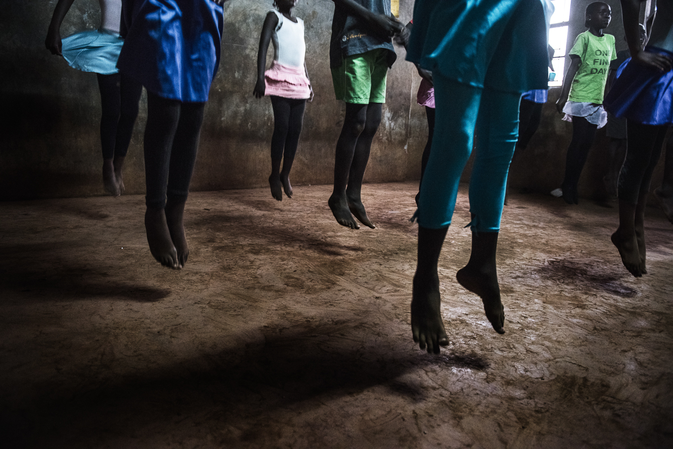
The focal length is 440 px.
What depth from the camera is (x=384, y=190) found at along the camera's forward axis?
4.96 meters

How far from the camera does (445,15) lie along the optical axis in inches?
46.1

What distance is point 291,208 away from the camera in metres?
3.51

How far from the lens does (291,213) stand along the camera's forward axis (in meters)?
3.30

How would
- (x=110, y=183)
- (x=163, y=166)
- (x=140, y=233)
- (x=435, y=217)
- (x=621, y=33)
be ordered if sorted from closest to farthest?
(x=435, y=217), (x=163, y=166), (x=140, y=233), (x=110, y=183), (x=621, y=33)

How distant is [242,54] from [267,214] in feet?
6.67

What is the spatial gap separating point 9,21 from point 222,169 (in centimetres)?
199

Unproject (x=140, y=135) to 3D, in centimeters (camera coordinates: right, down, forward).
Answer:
(-179, -82, 402)

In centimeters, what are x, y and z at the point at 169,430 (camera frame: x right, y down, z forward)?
(-33, 41, 87)

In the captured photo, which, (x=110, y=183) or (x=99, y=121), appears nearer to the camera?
(x=110, y=183)

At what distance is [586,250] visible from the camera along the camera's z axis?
2.60 m

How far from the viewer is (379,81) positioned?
8.57 feet

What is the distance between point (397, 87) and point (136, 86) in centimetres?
363

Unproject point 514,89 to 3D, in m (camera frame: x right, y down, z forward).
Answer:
(0.51, -0.38, 1.25)

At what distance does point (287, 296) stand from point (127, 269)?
0.75 metres

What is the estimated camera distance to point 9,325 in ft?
4.18

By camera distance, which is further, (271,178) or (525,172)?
(525,172)

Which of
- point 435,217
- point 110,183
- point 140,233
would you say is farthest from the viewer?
point 110,183

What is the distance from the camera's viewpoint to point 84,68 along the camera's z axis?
9.21 ft

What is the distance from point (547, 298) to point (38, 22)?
3979mm

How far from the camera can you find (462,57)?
1.14 metres

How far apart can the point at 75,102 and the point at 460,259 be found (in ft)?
11.0

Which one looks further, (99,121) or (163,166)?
(99,121)
